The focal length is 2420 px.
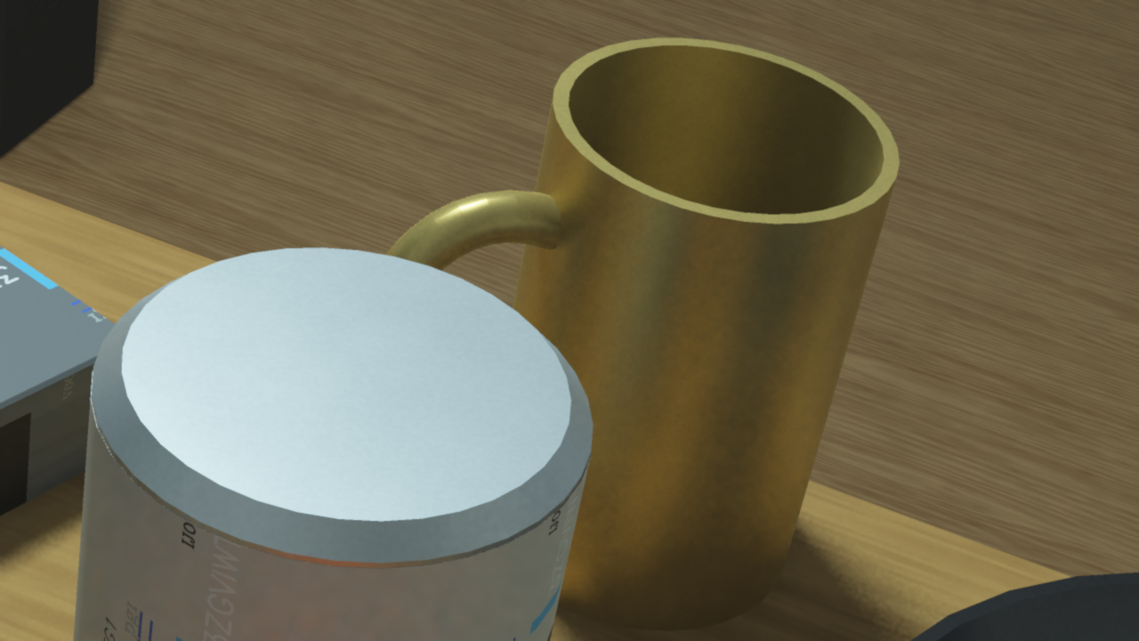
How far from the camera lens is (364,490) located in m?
0.335

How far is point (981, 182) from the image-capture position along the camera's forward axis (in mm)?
2377

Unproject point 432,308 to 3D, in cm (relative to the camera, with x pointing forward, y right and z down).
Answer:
(37.3, -2.1, -0.2)

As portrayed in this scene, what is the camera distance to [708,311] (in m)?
0.443

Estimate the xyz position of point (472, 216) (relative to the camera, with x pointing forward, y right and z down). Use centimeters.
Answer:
(44.4, -1.8, -1.9)

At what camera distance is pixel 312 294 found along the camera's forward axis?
0.371 meters

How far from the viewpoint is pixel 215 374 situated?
350 mm

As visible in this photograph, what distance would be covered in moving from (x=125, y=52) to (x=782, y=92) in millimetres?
1889

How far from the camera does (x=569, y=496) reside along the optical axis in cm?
34.9

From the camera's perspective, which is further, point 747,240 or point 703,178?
point 703,178

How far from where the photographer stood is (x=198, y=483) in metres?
0.331

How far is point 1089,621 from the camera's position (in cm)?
46.6

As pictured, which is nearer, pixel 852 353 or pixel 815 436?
pixel 815 436

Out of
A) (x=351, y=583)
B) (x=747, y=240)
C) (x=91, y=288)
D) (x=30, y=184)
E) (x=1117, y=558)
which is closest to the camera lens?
(x=351, y=583)

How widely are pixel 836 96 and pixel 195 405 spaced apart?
0.180 metres

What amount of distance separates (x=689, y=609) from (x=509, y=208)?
0.095 meters

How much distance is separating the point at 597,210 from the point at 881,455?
1.564 m
